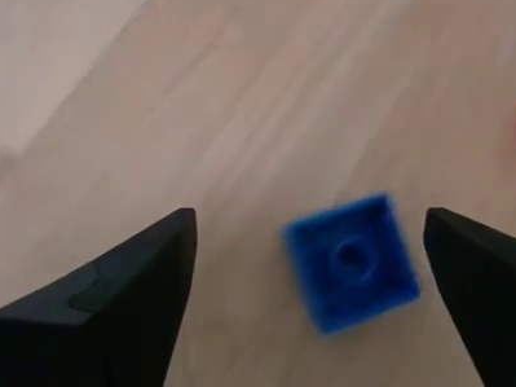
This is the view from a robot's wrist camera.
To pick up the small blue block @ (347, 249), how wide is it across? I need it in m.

0.035 m.

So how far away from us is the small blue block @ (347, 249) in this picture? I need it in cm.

13.5 cm.

